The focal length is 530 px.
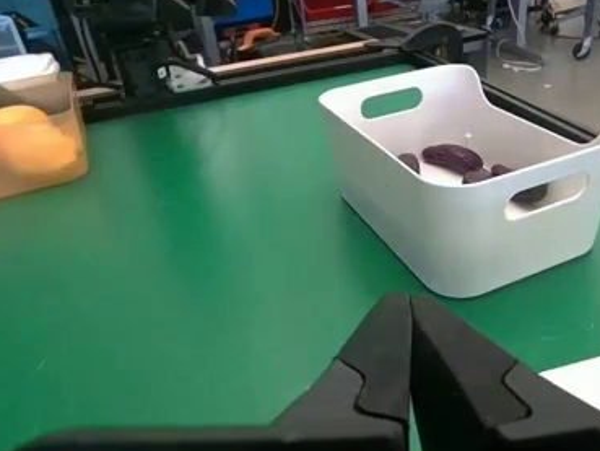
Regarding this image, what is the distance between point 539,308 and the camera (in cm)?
28.6

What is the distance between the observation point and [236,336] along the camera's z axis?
308mm

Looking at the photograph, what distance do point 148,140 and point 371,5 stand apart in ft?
10.590

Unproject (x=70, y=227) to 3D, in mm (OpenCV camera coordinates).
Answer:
(-185, 1, 451)

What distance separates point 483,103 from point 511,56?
3.269m

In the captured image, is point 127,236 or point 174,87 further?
point 174,87

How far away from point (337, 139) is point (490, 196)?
0.151 m

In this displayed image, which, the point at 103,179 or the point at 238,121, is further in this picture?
the point at 238,121

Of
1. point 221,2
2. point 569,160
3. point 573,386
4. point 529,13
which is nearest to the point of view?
point 573,386

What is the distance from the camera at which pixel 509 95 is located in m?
0.539

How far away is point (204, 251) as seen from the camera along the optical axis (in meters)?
0.390

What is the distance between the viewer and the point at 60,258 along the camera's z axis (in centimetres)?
41.0

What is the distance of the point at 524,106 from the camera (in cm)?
50.8

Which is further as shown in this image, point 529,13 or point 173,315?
point 529,13

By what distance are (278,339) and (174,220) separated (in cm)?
17.5

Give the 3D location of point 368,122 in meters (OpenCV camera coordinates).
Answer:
(0.057, -0.085, 0.431)

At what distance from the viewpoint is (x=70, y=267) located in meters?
0.397

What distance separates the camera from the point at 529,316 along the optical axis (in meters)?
0.282

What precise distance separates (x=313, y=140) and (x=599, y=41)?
365.2cm

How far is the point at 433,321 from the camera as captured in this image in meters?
0.089

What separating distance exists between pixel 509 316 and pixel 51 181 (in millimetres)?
437

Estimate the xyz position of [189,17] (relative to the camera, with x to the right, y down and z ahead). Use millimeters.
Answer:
(-102, -194, 503)

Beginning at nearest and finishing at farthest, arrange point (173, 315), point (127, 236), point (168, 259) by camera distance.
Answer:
point (173, 315) → point (168, 259) → point (127, 236)
